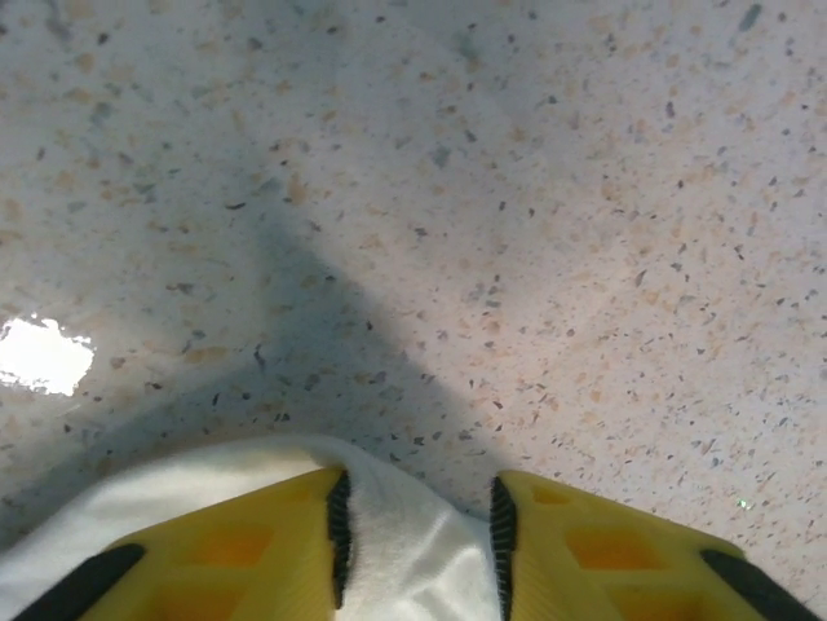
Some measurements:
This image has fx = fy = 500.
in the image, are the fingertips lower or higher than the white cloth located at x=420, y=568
higher

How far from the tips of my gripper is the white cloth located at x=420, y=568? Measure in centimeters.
approx. 4.3 centimeters

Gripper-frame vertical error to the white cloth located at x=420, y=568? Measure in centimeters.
down by 4.0 centimeters

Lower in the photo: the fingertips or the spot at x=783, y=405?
the fingertips

